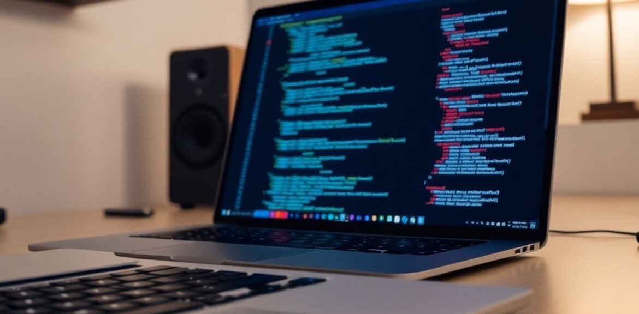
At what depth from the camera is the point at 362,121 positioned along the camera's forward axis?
0.83 meters

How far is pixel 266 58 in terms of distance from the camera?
3.14 feet

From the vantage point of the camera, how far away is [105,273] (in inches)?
18.9

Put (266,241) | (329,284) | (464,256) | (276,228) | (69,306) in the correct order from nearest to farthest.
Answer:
(69,306), (329,284), (464,256), (266,241), (276,228)

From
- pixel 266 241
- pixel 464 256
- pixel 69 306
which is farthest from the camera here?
pixel 266 241

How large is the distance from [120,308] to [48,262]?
0.22m

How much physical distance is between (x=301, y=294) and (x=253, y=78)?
0.60m

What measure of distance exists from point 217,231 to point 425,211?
0.24 metres

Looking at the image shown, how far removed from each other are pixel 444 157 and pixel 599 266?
8.3 inches

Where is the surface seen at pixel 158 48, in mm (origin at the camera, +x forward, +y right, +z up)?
(1645, -380, 256)

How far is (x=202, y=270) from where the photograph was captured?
48cm

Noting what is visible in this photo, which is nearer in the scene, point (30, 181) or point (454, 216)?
point (454, 216)

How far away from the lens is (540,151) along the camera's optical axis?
0.68m

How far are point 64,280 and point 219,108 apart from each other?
3.30ft

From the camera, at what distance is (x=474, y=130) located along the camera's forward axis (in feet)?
2.37

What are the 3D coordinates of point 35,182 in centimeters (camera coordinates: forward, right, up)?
(137, -56, -5)

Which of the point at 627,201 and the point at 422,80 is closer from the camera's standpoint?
the point at 422,80

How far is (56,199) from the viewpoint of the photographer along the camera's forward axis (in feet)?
4.63

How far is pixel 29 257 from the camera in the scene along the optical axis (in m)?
0.58

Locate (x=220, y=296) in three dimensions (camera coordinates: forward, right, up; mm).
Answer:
(386, -55, -78)

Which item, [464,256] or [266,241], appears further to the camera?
[266,241]

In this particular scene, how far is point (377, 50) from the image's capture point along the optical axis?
2.74ft

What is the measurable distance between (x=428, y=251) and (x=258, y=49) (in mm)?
477
